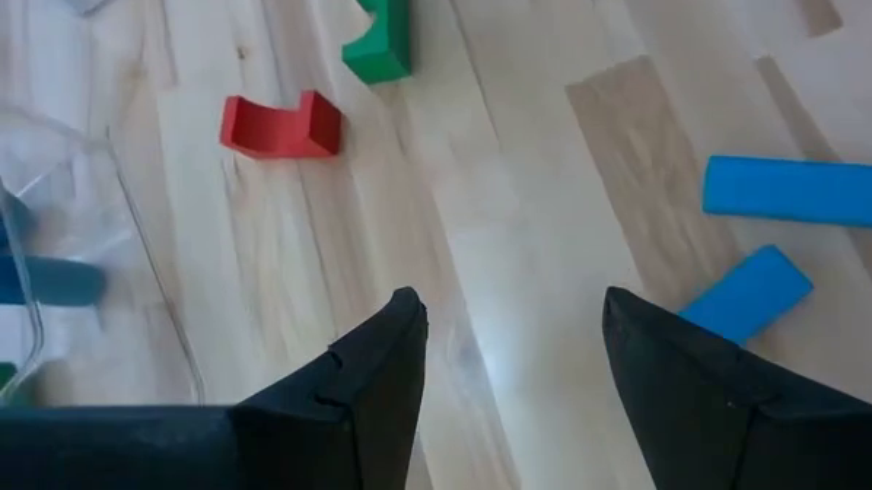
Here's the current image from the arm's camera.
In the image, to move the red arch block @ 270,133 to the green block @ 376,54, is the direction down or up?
up

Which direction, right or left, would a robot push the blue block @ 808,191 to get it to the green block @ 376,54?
left

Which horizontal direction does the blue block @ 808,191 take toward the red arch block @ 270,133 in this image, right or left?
left

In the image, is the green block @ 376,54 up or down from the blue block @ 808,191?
up

